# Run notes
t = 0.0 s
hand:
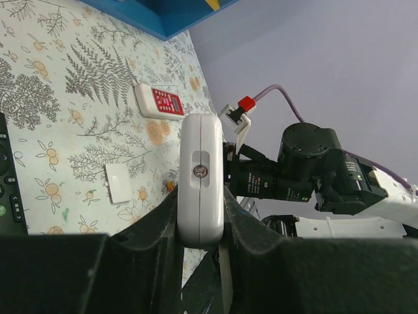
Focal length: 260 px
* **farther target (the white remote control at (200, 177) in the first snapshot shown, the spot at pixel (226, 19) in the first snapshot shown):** the spot at pixel (226, 19) in the first snapshot shown
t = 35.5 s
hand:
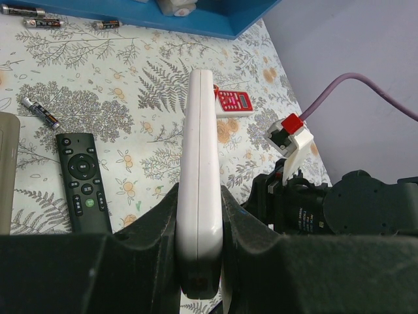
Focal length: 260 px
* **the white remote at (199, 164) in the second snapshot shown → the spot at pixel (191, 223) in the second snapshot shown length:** 2.8 centimetres
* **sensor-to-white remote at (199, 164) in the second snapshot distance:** 10.6 centimetres
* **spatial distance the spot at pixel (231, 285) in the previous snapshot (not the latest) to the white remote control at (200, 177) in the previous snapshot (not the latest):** 4.0 centimetres
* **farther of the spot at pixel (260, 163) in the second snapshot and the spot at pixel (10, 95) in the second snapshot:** the spot at pixel (260, 163) in the second snapshot
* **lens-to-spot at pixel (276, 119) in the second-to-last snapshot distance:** 75.9 centimetres
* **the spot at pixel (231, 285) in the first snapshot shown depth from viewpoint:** 8.3 centimetres
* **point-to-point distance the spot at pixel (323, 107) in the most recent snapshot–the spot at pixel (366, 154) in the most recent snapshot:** 17.4 centimetres
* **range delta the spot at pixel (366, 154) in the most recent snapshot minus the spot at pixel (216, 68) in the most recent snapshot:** 17.4 centimetres
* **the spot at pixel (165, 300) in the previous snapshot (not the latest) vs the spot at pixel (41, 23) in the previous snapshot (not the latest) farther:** the spot at pixel (41, 23) in the previous snapshot (not the latest)
